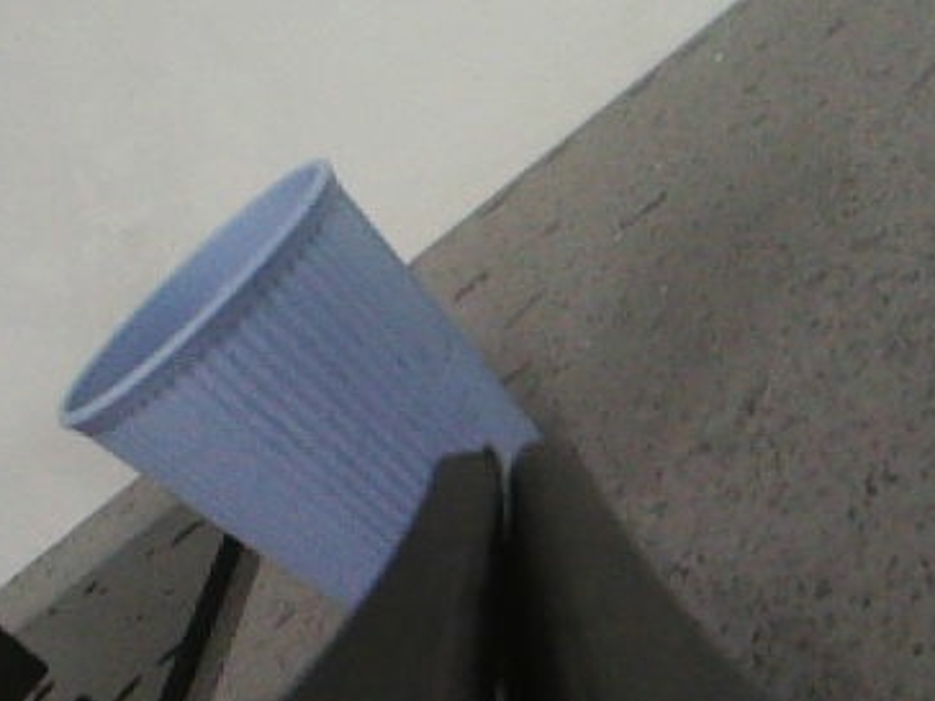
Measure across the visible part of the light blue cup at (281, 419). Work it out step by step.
True span ~ 6.8 cm
Edges: (190, 505), (422, 290)
Span in the image = sqrt((422 - 190)**2 + (505 - 290)**2) = 316 px
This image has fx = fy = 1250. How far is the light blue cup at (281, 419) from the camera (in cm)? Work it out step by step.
Depth = focal length * true span / span in the image = 1250 * 6.8 / 316 = 26.9 cm
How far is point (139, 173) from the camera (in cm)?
58.8
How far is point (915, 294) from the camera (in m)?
0.28
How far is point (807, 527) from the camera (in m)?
0.25
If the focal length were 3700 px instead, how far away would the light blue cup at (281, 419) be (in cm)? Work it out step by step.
Depth = focal length * true span / span in the image = 3700 * 6.8 / 316 = 79.6 cm
